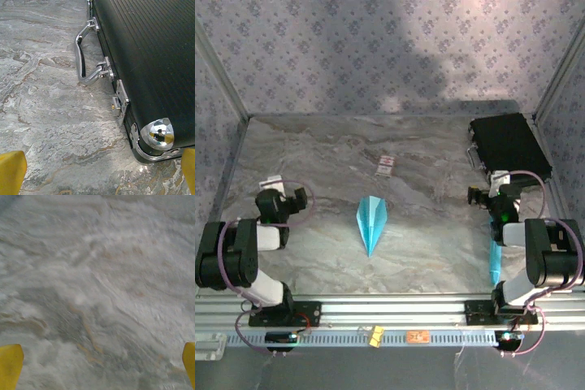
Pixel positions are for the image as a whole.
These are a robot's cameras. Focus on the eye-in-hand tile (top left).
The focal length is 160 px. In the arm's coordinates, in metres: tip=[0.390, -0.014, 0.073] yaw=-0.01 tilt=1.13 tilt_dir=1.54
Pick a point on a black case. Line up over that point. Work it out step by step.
Black case: at (167, 61)
Spot straight below the gripper: (102, 179)
Offset right in the image ≈ 0.055 m
Offset up in the image ≈ 0.076 m
Image right, in the arm's axes = (cos(yaw), sin(yaw)) = (cos(-0.01), sin(-0.01)) = (1.000, -0.010)
Image up, in the arm's axes = (-sin(yaw), cos(yaw)) = (0.010, 1.000)
Move = offset right × image right + offset up × image up = 0.055 × (1.000, -0.010) + 0.076 × (0.010, 1.000) = (0.056, 0.075) m
Goal = tip + move = (0.390, -0.014) + (0.056, 0.075) = (0.446, 0.061) m
Distance to move = √(0.056² + 0.075²) = 0.094 m
Already lined up (within 0.02 m)? 0.094 ≥ 0.02, so no
